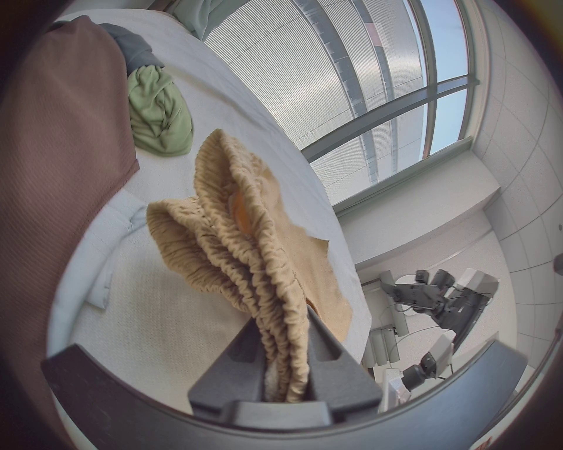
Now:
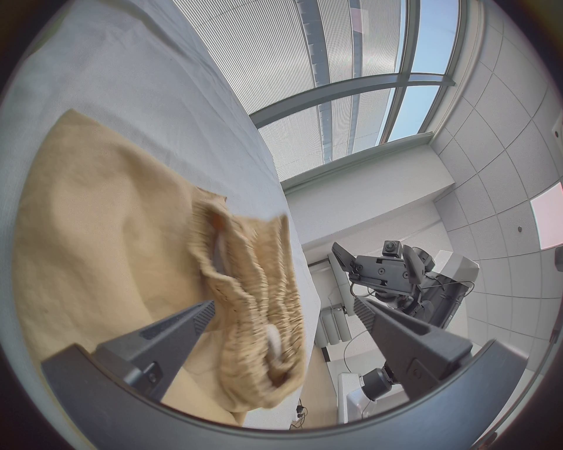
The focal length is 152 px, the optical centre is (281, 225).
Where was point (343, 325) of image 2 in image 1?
[392, 345]
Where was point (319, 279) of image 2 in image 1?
[372, 298]
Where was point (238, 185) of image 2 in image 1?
[316, 227]
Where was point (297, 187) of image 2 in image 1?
[348, 210]
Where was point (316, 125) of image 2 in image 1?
[360, 149]
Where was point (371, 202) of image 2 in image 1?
[421, 218]
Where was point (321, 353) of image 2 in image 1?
[368, 374]
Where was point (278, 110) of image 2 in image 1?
[325, 144]
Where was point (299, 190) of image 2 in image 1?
[350, 213]
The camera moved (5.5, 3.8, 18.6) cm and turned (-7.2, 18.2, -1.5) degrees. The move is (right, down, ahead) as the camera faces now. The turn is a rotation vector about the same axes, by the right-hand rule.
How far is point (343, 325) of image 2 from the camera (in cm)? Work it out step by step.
Same point in image 1: (392, 345)
Lens distortion: too large to triangulate
Depth ≈ 193.8 cm
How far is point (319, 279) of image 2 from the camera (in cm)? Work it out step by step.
Same point in image 1: (372, 298)
Lens distortion: too large to triangulate
Depth ≈ 247.1 cm
